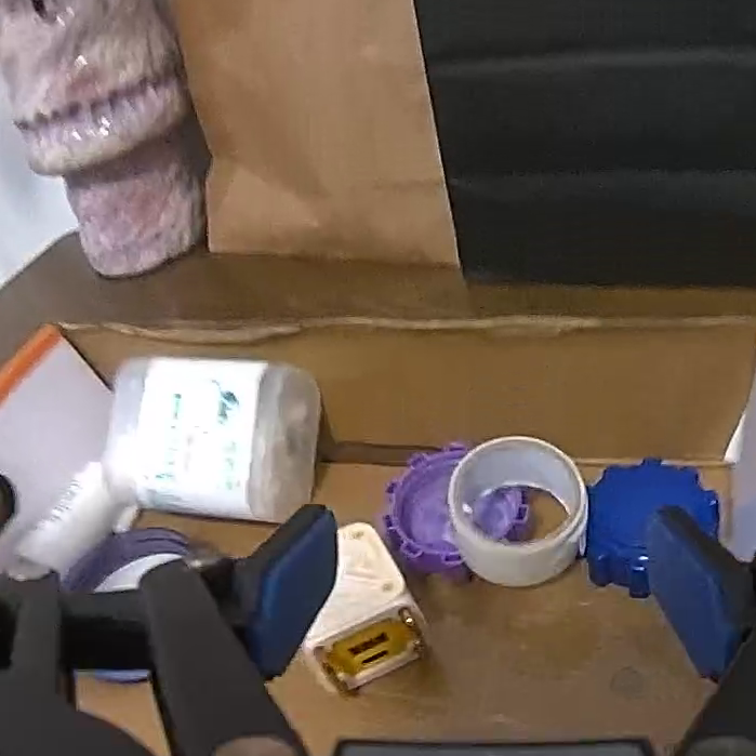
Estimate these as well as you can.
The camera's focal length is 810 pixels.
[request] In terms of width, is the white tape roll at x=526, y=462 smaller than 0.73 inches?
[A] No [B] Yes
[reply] A
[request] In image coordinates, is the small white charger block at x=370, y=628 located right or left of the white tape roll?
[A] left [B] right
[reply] A
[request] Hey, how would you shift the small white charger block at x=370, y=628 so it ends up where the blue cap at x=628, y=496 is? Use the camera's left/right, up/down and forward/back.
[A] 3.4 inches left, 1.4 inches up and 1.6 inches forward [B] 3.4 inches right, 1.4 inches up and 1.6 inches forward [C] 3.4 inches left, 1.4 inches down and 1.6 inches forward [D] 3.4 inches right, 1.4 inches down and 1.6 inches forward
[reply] B
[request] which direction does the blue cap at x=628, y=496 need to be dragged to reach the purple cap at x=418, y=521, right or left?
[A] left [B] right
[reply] A
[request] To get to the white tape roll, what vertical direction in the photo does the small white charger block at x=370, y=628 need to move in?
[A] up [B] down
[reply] A
